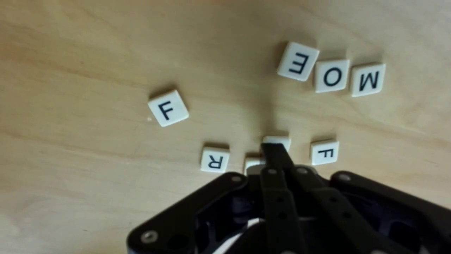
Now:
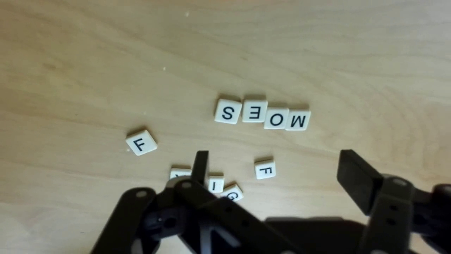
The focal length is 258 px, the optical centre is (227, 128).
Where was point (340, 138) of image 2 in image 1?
[426, 111]
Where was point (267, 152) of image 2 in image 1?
[329, 129]
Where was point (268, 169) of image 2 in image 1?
[329, 151]
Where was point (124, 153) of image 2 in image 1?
[145, 123]
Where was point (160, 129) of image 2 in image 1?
[194, 90]
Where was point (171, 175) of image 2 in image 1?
[203, 157]
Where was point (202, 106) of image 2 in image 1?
[253, 56]
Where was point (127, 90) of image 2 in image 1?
[154, 27]
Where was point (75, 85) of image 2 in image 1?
[81, 17]
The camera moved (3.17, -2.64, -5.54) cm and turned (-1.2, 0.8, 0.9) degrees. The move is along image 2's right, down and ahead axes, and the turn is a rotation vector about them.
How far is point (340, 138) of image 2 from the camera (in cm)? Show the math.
In image 1: (426, 111)
Lens distortion: small
Corrected for the turn = (426, 111) rotated by (1.2, -0.8, -0.9) degrees = (420, 103)
Disparity in x = 420 - 340 = 80 px
Pixels from centre = 420 - 227 = 193 px
Depth = (focal length * move right - pixels from centre * move ahead) / disparity = (258 * 3.17 - 193 * (-5.54)) / 80 = (817.86 - (-1069.22)) / 80 = 1887.08 / 80 = 23.6 cm
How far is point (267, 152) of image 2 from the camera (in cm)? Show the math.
In image 1: (329, 129)
Lens distortion: small
Corrected for the turn = (329, 129) rotated by (1.2, -0.8, -0.9) degrees = (325, 122)
Disparity in x = 325 - 267 = 58 px
Pixels from centre = 325 - 227 = 98 px
Depth = (focal length * move right - pixels from centre * move ahead) / disparity = (258 * 3.17 - 98 * (-5.54)) / 58 = (817.86 - (-542.92)) / 58 = 1360.78 / 58 = 23.5 cm
